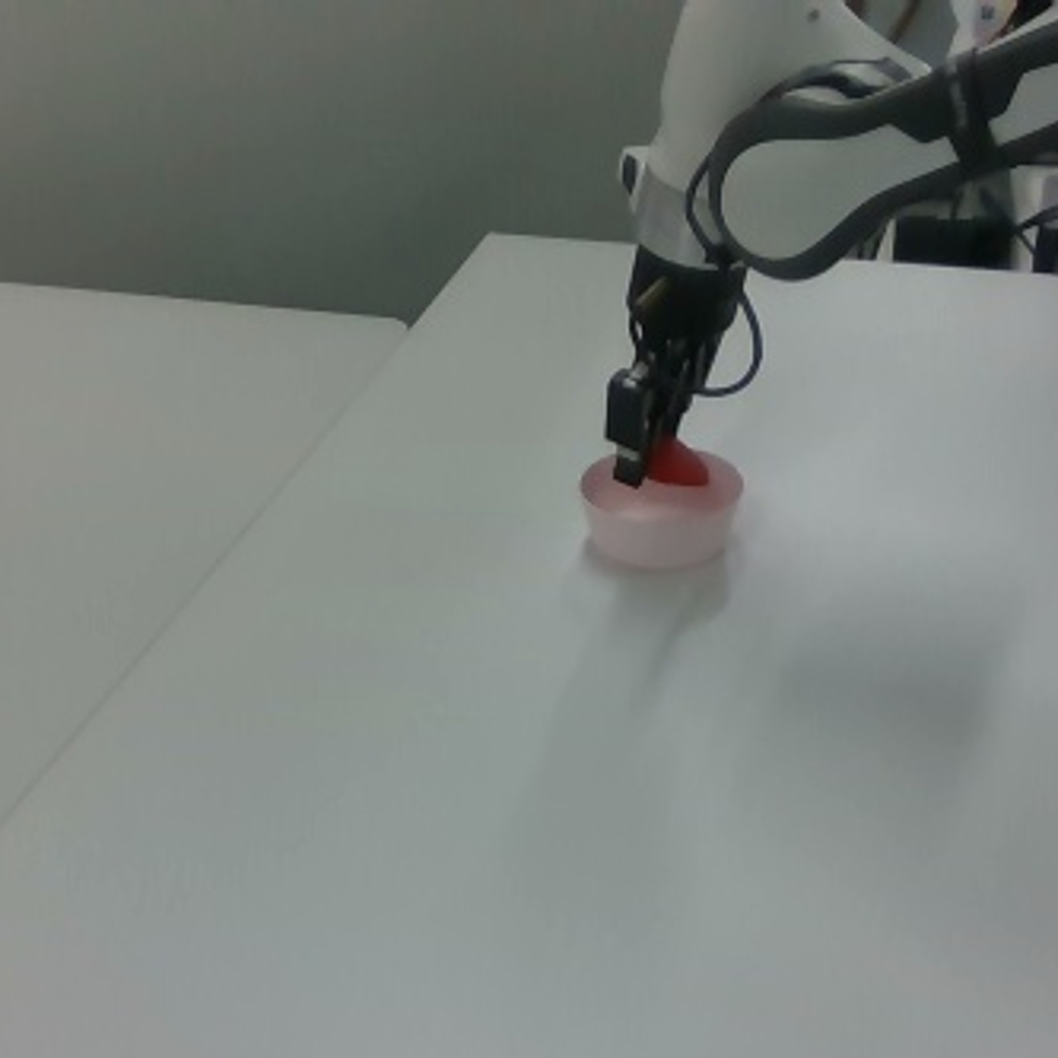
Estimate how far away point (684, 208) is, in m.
1.222
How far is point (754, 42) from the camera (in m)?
1.146
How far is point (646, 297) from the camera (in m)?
1.283
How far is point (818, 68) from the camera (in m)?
1.154
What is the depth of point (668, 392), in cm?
132.5
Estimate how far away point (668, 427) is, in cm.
139.9
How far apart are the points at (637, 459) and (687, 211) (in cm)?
19.2
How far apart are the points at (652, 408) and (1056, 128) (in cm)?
37.1
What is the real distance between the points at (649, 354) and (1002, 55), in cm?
33.8
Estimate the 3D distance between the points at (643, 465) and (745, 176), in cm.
29.9
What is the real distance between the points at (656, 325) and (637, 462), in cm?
10.8
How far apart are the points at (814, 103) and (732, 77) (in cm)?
8.8
